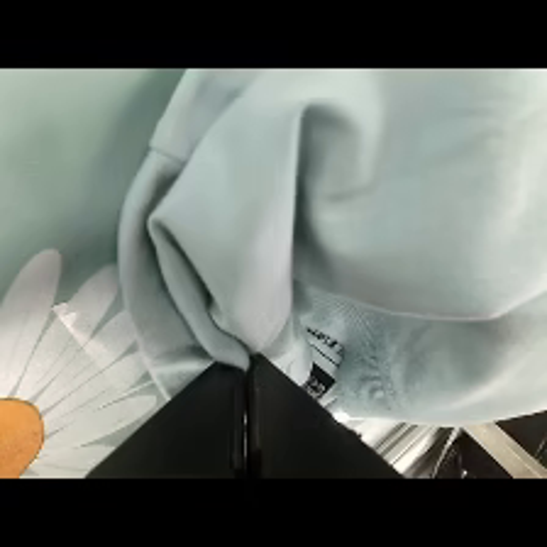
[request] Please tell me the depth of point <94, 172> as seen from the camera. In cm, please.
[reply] roughly 14.1 centimetres
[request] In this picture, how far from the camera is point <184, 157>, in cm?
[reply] roughly 14.5 centimetres
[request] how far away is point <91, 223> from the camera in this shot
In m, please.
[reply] roughly 0.148 metres
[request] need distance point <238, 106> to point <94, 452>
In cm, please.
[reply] roughly 11.9 centimetres
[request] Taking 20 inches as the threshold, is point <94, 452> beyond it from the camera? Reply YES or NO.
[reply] NO
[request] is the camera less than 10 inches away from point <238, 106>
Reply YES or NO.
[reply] YES
